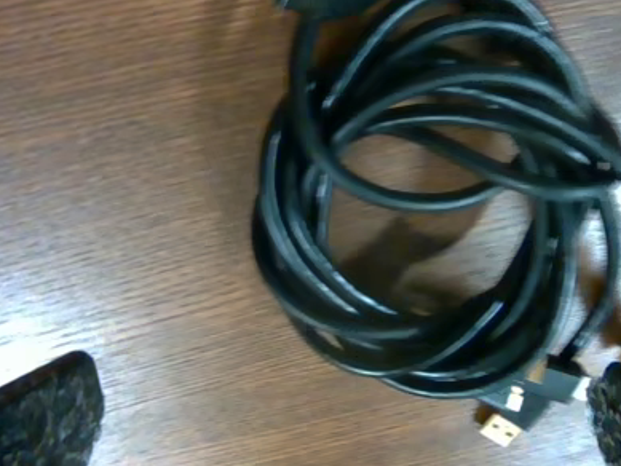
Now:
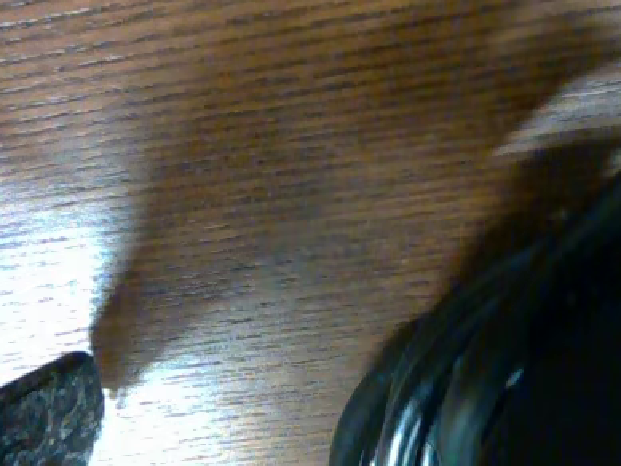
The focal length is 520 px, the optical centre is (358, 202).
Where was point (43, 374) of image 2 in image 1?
on the gripper
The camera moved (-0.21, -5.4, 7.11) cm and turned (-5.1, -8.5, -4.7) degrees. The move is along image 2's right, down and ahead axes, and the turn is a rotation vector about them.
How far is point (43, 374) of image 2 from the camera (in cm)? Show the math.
Match in image 1: it moves with the camera, so can't triangulate
Depth ≈ 8.0 cm
